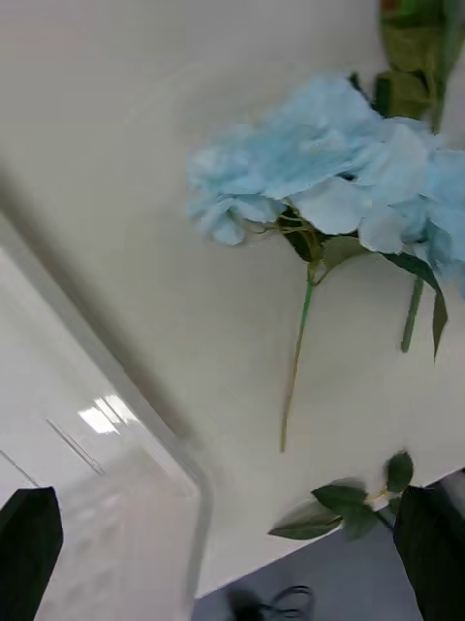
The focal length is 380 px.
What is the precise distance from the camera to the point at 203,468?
342 mm

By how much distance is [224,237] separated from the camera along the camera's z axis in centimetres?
26.3

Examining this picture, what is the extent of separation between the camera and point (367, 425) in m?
0.354

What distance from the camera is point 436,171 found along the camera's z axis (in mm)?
213

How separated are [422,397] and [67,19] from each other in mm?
393

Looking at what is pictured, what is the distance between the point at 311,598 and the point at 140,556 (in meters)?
1.700

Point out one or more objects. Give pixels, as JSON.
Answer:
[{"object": "blue flower", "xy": [291, 164]}]

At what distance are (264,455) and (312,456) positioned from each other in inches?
1.85

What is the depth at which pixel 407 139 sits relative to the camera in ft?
0.680

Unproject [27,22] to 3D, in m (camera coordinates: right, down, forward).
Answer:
(-0.114, -0.161, 0.211)

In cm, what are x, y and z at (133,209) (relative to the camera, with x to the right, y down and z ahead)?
(-6.5, -6.8, 25.4)

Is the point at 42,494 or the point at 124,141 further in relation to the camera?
the point at 124,141

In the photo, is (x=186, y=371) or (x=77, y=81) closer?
(x=77, y=81)

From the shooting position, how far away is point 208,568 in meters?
0.390

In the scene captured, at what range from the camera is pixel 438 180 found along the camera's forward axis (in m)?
0.215

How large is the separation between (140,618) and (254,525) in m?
0.153

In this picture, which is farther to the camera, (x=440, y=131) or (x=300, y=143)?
(x=440, y=131)

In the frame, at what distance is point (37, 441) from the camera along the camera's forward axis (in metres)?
0.296
